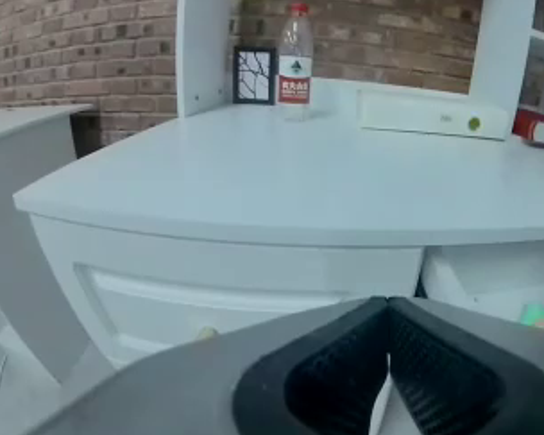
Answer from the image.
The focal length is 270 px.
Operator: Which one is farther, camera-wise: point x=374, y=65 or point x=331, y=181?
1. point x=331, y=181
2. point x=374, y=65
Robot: 2. point x=374, y=65
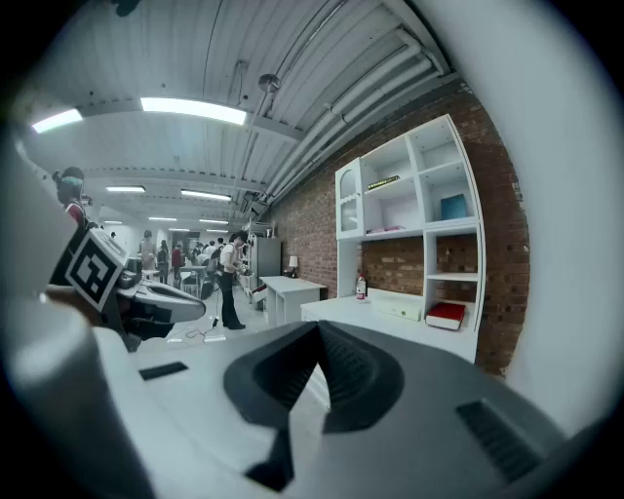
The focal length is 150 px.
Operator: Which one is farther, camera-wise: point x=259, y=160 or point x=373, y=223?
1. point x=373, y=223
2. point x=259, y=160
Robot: 2. point x=259, y=160
